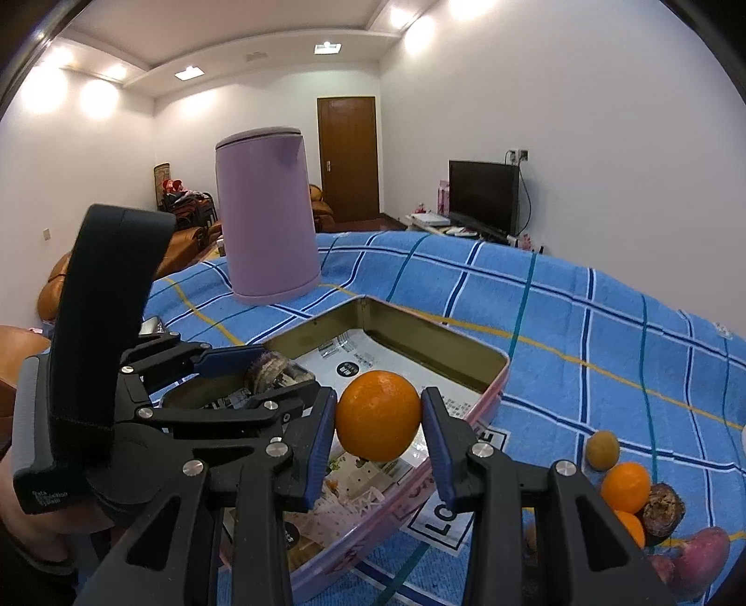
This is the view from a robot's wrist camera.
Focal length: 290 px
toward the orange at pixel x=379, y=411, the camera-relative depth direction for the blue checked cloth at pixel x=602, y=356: closer
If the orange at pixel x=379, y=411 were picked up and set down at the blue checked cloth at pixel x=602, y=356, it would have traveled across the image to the right.
